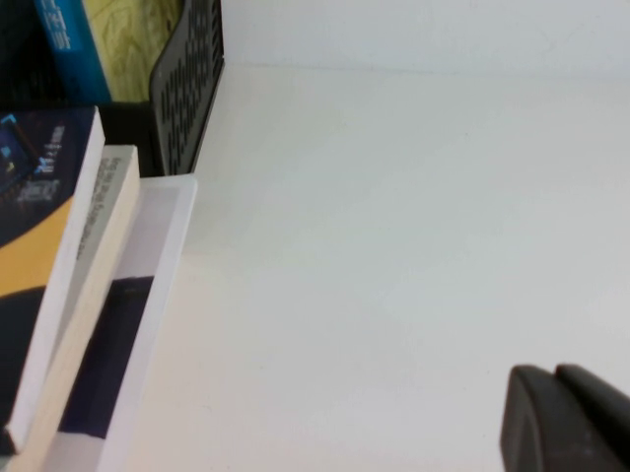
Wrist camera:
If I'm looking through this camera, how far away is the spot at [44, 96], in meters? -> Roughly 0.38 m.
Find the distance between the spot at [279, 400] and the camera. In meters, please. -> Roughly 0.29 m.
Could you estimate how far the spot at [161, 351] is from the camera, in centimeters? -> Roughly 31 cm.
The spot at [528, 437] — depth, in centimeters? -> Roughly 10 cm.
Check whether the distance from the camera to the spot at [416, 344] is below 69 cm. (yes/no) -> Yes.
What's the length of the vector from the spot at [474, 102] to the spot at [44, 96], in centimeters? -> Roughly 34 cm.
